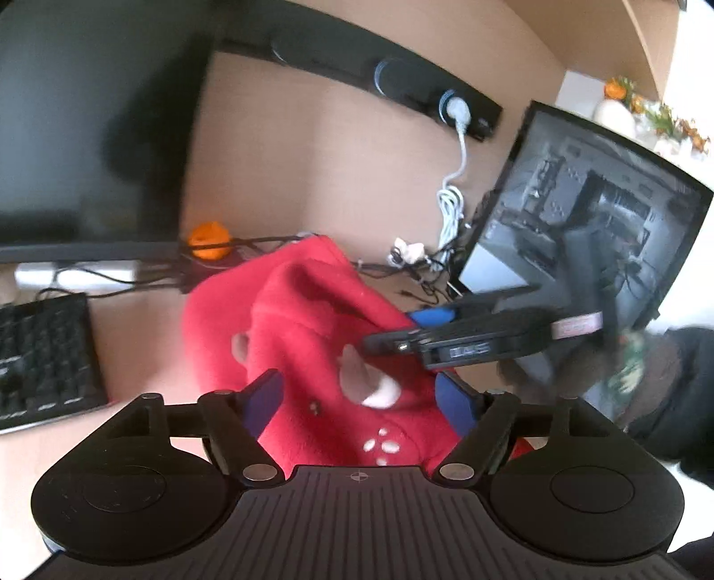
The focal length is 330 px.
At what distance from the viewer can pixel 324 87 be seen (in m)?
0.38

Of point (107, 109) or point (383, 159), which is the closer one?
point (107, 109)

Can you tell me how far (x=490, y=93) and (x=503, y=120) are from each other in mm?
73

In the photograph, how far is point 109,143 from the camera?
20.6 cm

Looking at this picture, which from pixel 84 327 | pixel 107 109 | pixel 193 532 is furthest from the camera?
pixel 84 327

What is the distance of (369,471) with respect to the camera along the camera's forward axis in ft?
0.20

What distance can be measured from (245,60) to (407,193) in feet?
1.13

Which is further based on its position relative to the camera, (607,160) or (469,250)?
(469,250)

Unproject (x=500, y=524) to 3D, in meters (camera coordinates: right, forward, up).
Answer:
(0.024, 0.042, -0.039)

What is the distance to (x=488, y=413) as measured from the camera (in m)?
0.08

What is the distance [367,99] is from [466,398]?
1.449 ft

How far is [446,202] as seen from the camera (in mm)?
580

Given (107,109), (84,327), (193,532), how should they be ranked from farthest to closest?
(84,327)
(107,109)
(193,532)

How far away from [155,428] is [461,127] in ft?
1.65

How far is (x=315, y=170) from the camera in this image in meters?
0.45

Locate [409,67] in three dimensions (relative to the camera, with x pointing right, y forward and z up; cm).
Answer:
(7.0, 38.6, 31.7)

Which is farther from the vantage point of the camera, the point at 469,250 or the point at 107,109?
the point at 469,250

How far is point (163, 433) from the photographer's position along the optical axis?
0.222 feet

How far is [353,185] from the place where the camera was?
1.624 ft

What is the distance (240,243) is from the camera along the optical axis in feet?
1.30

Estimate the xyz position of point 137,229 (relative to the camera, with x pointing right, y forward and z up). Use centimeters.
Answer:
(-21.1, 25.9, 6.0)

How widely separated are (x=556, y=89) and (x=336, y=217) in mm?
587

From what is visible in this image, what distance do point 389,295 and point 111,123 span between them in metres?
0.47
